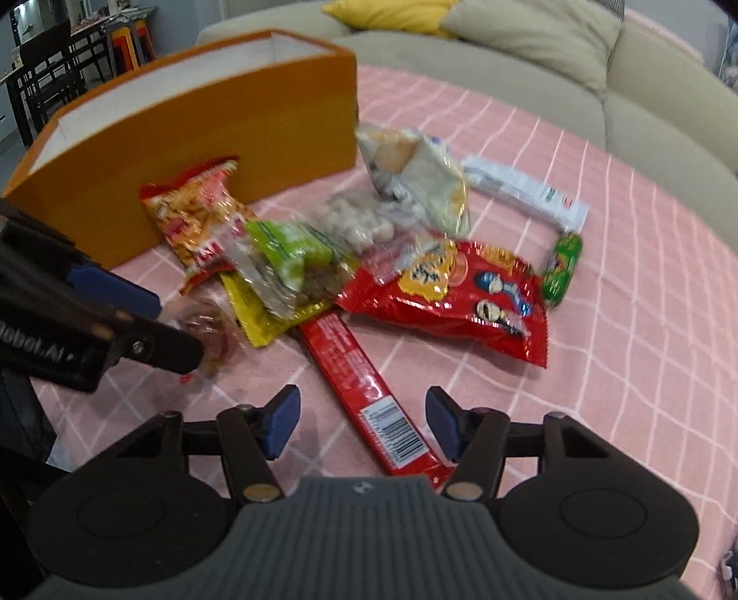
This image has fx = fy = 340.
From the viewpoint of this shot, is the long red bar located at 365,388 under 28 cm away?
yes

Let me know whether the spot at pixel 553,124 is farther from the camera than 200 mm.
yes

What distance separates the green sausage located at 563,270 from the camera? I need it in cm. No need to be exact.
Around 22 cm.

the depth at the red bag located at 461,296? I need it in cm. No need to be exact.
The depth is 19 cm.

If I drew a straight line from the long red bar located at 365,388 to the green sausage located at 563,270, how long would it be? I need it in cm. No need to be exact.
I get 16 cm.

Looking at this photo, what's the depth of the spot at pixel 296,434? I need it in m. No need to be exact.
0.17 m or so.

